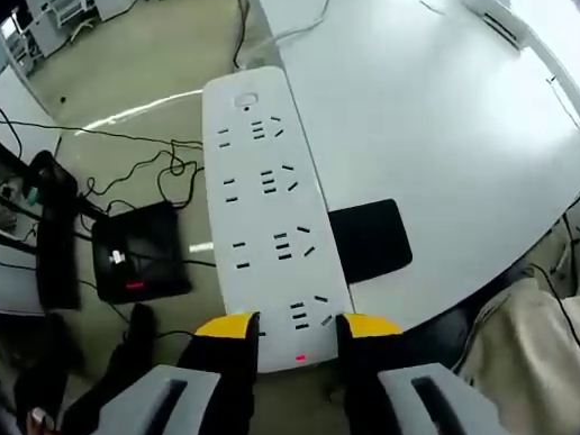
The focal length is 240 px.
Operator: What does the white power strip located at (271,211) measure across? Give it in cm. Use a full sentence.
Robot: The white power strip located at (271,211) is approximately 7.3 centimetres in width.
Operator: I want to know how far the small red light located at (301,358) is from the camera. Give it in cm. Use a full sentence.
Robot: From the viewpoint of this photo, the small red light located at (301,358) is 11.6 centimetres away.
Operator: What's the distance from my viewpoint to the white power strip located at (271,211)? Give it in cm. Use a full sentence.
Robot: Along the camera's viewing axis, the white power strip located at (271,211) is 14.4 centimetres out.
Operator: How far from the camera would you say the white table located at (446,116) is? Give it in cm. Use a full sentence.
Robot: The camera sees the white table located at (446,116) at a depth of 21.2 centimetres.
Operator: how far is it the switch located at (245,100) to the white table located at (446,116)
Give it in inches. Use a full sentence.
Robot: The switch located at (245,100) and the white table located at (446,116) are 8.5 inches apart.
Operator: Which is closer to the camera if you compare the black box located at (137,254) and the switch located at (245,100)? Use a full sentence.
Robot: For the black box located at (137,254) versus the switch located at (245,100), closer to the camera is the switch.
